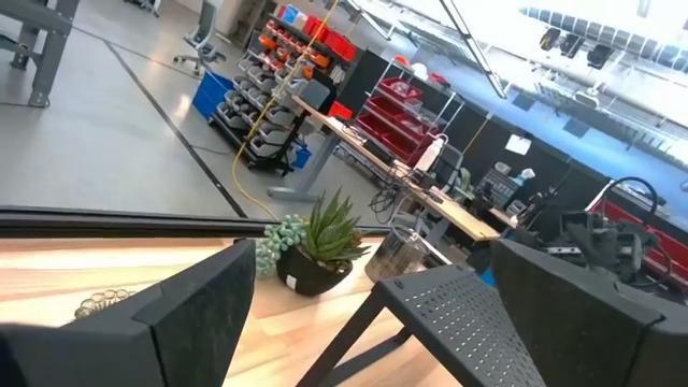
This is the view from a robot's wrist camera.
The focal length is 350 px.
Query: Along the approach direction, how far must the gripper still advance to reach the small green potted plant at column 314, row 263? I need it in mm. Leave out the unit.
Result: 266
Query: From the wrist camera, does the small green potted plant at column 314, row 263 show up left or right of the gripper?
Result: left
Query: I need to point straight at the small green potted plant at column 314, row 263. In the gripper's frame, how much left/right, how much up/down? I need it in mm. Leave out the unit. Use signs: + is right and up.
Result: (-50, -161)
